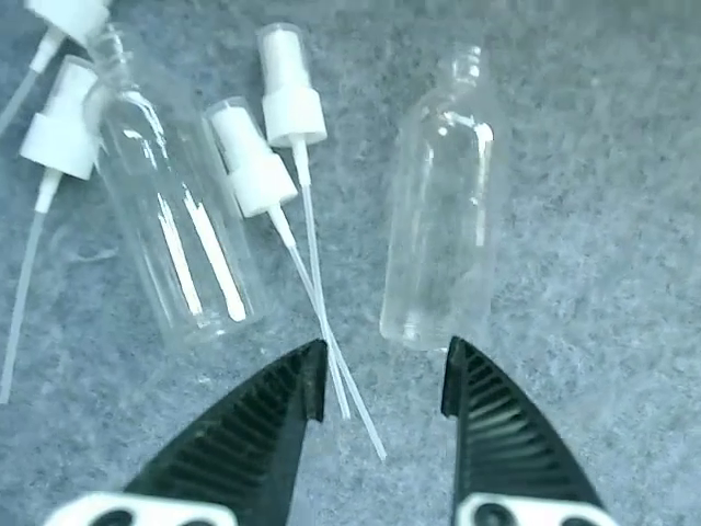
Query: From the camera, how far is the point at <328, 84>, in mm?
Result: 203 mm
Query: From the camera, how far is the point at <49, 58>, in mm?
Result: 189 mm
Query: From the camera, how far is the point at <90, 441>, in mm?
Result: 203 mm
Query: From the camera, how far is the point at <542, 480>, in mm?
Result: 83 mm
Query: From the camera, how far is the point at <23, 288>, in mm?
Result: 196 mm
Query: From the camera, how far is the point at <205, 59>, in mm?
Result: 197 mm
